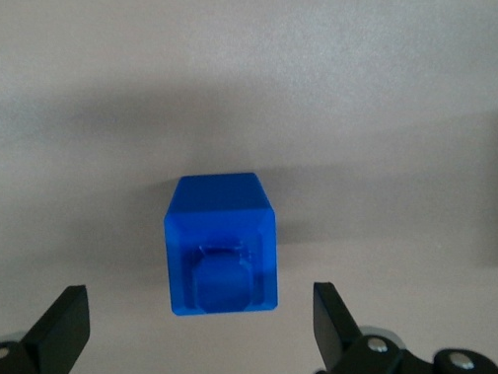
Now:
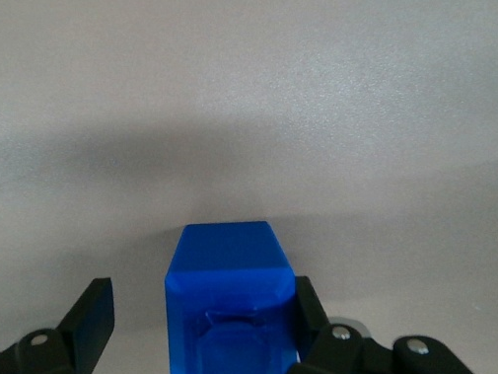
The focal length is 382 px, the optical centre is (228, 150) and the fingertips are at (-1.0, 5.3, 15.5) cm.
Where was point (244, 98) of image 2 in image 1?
[232, 59]
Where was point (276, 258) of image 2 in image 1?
[260, 201]
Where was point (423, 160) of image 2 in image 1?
[397, 116]
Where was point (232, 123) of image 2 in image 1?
[221, 83]
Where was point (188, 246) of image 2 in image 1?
[183, 194]
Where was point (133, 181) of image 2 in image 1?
[132, 137]
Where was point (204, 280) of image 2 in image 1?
[197, 219]
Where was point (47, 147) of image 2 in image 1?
[52, 107]
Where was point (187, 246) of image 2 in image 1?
[182, 194]
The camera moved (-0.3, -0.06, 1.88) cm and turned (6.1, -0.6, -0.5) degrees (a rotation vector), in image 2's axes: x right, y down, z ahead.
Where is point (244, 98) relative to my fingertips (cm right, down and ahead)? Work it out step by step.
In image 1: (232, 59)
Lens distortion: small
With the camera's turn undone = (232, 59) rotated by (-6.1, 0.6, 0.5) degrees = (236, 101)
Parallax in x = 236 − 244 = -8 px, too small to triangulate
Estimated depth ≈ 19.4 cm
Right of the camera = (x − centre x) × depth ÷ focal length = (244 − 228) × 19.4 ÷ 382 = 0.8 cm
Down from the camera = (y − centre y) × depth ÷ focal length = (98 − 150) × 19.4 ÷ 382 = -2.6 cm
Offset = (right, down, depth) − fingertips = (0.8, -2.6, 19.4) − (-1.0, 5.3, 15.5) = (1.8, -7.9, 3.9) cm
Would the fingertips close on that exact spot? no
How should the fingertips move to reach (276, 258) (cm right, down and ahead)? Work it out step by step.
In image 1: (260, 201)
Lens distortion: small
With the camera's turn undone = (260, 201) rotated by (-6.1, 0.6, 0.5) degrees = (264, 244)
Parallax in y = 244 − 258 = -14 px
Pixels from centre = 244 − 150 = 94 px
Depth = (focal length × move down − pixels from centre × move ahead) ÷ parallax = (382 × (-0.06) − 94 × 1.88) ÷ (-14) = (-22.92 − 176.72) ÷ (-14) = -199.64 ÷ (-14) = 14.3 cm
Right of the camera = (x − centre x) × depth ÷ focal length = (276 − 228) × 14.3 ÷ 382 = 1.8 cm
Down from the camera = (y − centre y) × depth ÷ focal length = (258 − 150) × 14.3 ÷ 382 = 4.0 cm
Offset = (right, down, depth) − fingertips = (1.8, 4.0, 14.3) − (-1.0, 5.3, 15.5) = (2.8, -1.3, -1.2) cm
Would the fingertips close on that exact spot? maybe
